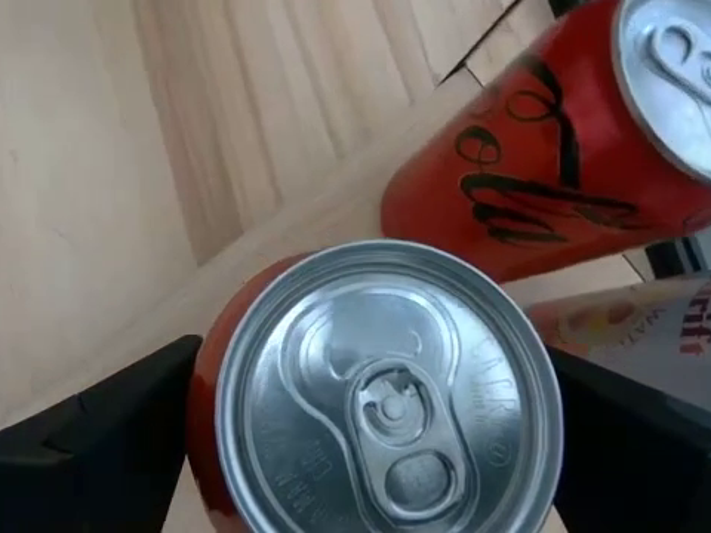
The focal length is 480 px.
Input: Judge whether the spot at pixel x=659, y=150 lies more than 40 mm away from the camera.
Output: Yes.
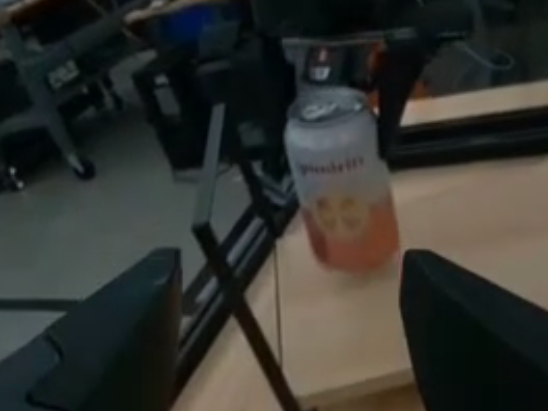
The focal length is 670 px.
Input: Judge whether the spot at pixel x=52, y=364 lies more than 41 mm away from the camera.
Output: Yes.
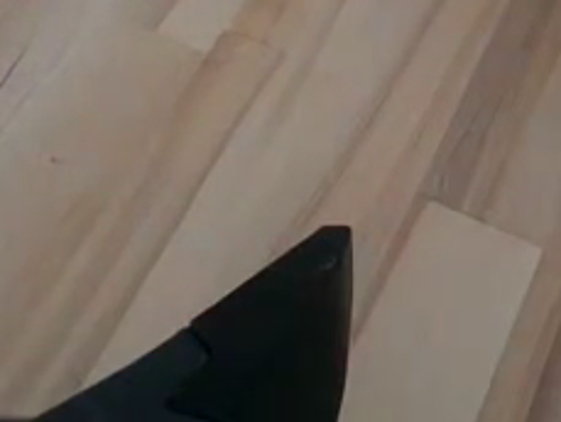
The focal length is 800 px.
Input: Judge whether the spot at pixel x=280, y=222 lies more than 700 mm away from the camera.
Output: No.
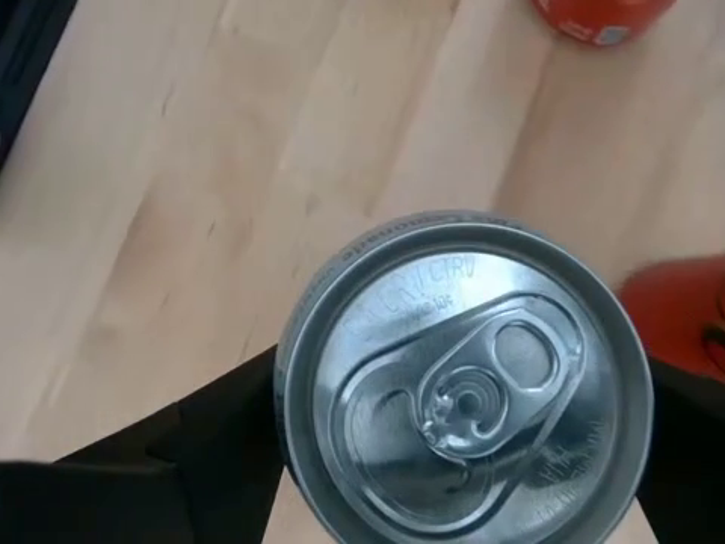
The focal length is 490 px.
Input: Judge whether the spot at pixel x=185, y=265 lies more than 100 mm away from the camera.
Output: Yes.
